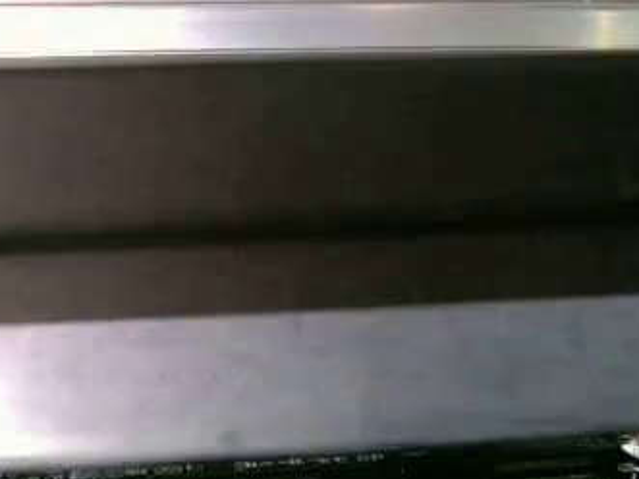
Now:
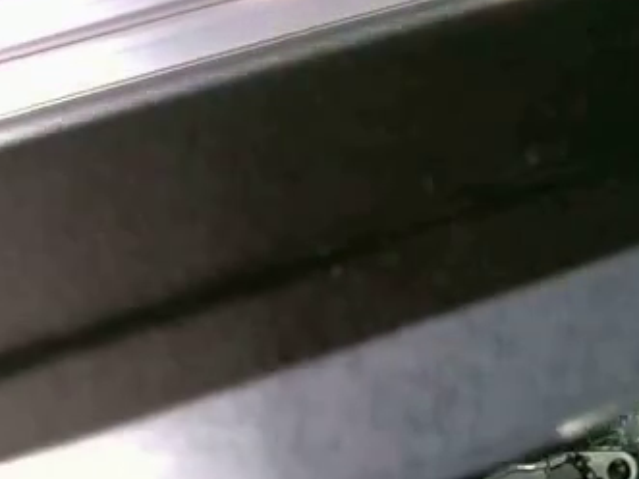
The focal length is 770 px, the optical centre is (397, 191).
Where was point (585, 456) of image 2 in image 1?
out of view
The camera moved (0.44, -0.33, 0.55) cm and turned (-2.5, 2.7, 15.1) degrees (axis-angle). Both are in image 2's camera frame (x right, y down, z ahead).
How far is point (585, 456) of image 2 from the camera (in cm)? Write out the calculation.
In image 1: out of view, so can't triangulate
Estimated depth ≈ 17.8 cm
